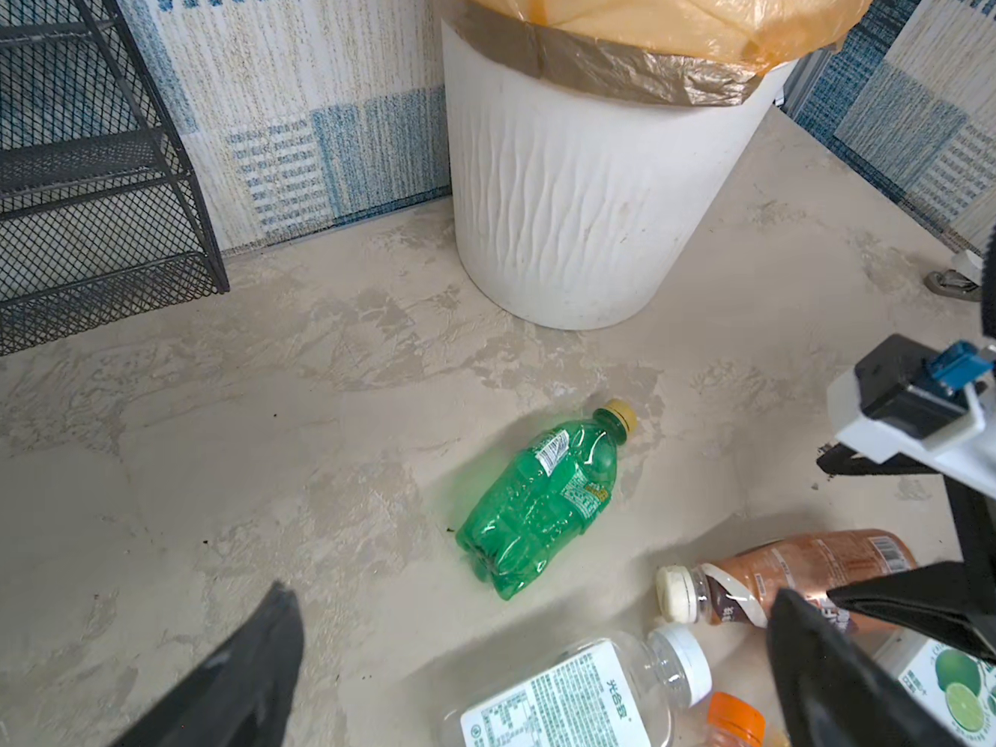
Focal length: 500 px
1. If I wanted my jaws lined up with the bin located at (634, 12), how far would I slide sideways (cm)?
Right by 5.0 centimeters
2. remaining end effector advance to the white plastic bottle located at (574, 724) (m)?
0.091 meters
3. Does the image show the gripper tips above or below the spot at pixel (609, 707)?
Above
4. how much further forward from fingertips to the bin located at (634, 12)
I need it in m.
0.207 meters
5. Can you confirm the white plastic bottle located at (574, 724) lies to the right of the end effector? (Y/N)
Y
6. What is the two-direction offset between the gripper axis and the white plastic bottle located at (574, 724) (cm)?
Right by 2.4 centimeters and down by 21.6 centimeters
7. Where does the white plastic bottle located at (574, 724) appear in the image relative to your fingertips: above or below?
Below
